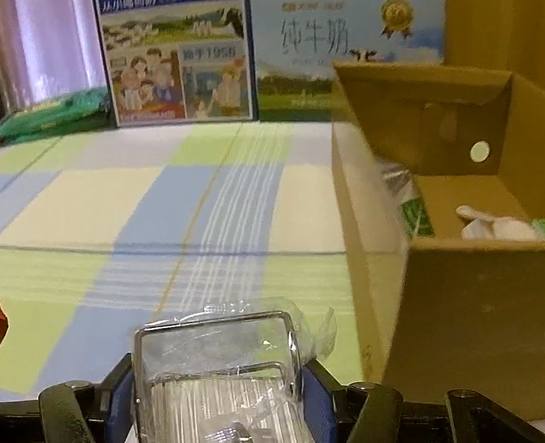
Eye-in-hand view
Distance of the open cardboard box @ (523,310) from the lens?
roughly 0.181 m

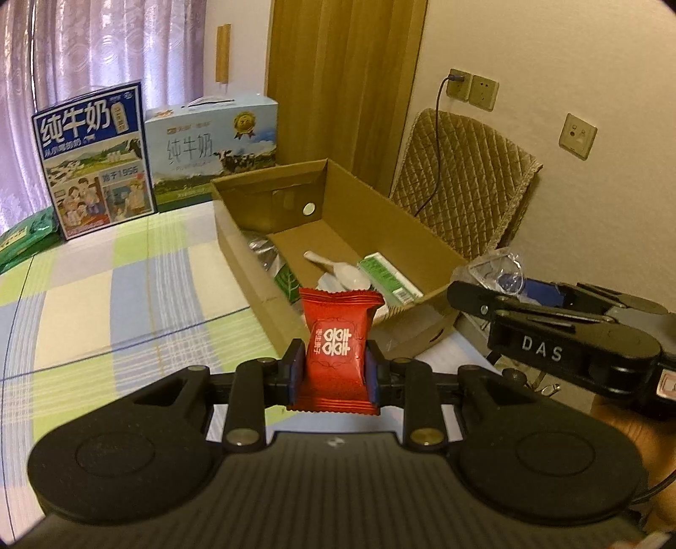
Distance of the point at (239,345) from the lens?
roughly 0.383 m

